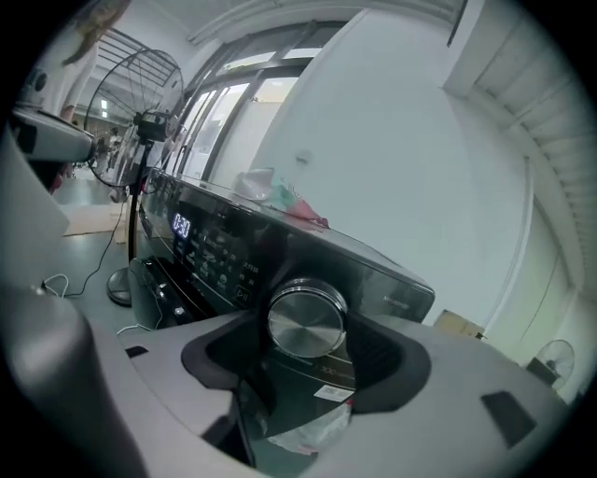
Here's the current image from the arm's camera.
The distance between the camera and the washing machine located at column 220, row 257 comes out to 112 mm.
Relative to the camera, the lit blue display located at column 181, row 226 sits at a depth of 125 mm.
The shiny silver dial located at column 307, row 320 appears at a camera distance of 84 mm.
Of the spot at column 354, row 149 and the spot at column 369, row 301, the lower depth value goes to the spot at column 369, row 301.
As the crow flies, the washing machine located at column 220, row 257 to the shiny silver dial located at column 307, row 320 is 86 mm.
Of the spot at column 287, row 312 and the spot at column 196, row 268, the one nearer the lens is the spot at column 287, row 312.
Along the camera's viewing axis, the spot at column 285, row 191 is 275 mm out.
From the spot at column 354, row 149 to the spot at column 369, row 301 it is 1024 mm.
